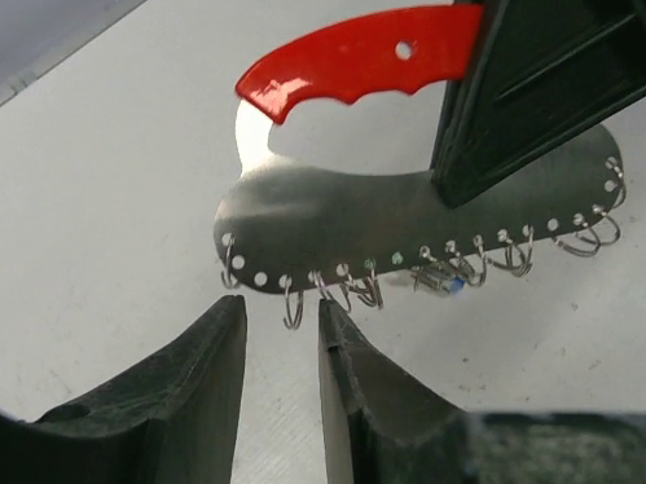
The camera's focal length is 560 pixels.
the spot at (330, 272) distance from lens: 7.7 inches.
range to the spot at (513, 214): 8.1 inches.
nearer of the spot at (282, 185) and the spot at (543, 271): The spot at (282, 185).
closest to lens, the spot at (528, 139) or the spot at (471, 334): The spot at (528, 139).
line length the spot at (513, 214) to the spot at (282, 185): 3.3 inches.
